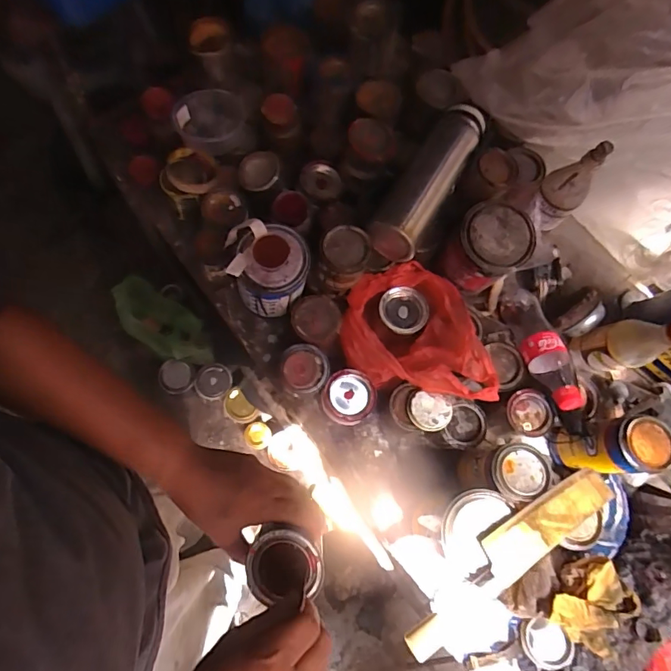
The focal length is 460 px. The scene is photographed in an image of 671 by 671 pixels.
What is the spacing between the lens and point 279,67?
768mm

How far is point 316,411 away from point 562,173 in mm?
514

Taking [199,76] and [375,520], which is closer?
[375,520]

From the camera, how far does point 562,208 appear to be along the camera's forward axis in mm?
747

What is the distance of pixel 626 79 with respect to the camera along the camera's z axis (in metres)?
0.70

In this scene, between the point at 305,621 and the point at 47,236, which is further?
the point at 47,236

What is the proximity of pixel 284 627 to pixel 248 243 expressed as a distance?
0.46m

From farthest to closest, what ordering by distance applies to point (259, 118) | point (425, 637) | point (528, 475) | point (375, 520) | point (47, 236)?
point (47, 236)
point (259, 118)
point (375, 520)
point (528, 475)
point (425, 637)

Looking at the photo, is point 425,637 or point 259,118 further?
point 259,118

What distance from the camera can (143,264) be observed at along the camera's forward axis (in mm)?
1492

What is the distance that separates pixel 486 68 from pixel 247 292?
0.53 m

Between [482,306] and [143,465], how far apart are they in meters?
0.58

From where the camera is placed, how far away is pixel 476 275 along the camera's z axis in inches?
27.57

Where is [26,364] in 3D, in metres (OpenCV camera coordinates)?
(-0.274, 0.025, 0.377)

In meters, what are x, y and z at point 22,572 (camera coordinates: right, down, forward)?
(-0.200, 0.151, 0.271)

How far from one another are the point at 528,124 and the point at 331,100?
30.6cm

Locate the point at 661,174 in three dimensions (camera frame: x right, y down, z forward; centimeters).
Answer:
(51.3, -25.7, 79.1)

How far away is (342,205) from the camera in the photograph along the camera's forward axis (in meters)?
0.72

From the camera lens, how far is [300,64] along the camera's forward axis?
0.76 metres

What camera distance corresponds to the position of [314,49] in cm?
74.8

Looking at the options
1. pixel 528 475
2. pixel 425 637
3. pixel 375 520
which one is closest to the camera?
pixel 425 637

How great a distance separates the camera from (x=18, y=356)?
372mm

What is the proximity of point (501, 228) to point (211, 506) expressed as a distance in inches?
21.05
